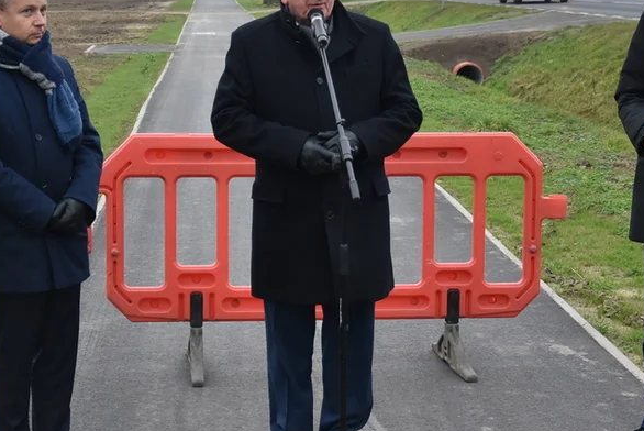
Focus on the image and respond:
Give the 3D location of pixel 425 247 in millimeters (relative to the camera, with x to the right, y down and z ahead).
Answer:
(603, 187, 6907)

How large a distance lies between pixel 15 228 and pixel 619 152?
11.4 meters

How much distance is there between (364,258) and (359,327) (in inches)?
13.2

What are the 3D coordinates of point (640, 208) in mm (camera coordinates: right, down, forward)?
(1449, -34, 5424)

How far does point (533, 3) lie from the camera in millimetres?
40204

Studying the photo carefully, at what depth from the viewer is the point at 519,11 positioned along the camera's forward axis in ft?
115

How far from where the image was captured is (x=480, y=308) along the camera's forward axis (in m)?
7.15

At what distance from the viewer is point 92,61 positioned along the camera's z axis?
30.7 m

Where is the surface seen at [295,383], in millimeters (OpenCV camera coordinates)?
(-119, 735, 5234)

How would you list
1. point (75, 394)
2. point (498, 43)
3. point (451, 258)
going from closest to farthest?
point (75, 394)
point (451, 258)
point (498, 43)

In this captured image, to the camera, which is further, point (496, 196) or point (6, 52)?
point (496, 196)

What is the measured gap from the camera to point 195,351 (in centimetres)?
672

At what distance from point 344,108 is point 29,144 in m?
1.32

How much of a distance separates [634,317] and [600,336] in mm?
584

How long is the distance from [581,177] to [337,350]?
26.9 feet

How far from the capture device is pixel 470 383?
664 cm

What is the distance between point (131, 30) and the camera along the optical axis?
46718 millimetres

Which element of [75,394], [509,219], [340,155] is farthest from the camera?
[509,219]

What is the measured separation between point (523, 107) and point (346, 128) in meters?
15.8

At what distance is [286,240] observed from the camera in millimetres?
5029

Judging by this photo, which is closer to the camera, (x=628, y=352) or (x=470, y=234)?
(x=628, y=352)

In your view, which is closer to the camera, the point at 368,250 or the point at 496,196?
the point at 368,250

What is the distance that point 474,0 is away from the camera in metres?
50.7
